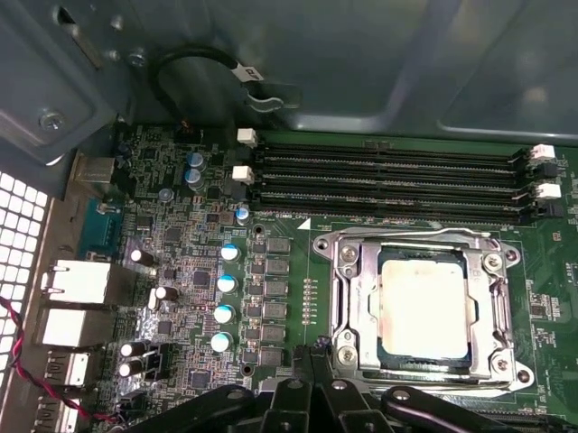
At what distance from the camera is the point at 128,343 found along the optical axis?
158mm

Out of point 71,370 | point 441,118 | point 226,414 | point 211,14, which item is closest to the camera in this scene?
point 226,414

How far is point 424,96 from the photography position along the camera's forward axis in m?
0.17

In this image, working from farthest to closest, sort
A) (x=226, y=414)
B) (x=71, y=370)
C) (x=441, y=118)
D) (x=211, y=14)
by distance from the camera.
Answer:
(x=441, y=118) > (x=71, y=370) > (x=211, y=14) > (x=226, y=414)

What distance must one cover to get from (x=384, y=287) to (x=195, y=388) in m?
0.10

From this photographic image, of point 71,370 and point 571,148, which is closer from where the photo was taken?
point 71,370

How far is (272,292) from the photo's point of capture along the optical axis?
168 millimetres

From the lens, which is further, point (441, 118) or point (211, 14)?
point (441, 118)

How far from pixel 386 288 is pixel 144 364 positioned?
4.51 inches

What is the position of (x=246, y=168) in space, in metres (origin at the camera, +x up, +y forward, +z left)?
(0.025, 0.172, 0.020)

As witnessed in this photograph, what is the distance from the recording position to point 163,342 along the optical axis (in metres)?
0.17

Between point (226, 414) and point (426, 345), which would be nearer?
point (226, 414)

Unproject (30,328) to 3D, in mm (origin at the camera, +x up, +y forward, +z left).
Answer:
(-42, 140, 102)

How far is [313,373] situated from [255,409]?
2.7 centimetres

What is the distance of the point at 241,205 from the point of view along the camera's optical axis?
18.4 centimetres

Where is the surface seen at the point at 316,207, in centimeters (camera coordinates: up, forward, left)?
(0.7, 18.5, -1.5)

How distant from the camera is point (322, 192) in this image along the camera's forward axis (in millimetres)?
187

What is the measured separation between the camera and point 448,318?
0.16m

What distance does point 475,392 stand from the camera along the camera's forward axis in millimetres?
160

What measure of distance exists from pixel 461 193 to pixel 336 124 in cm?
7.5

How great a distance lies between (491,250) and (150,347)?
0.549ft

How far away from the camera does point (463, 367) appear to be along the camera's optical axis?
160 millimetres

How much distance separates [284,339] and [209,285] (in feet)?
0.15
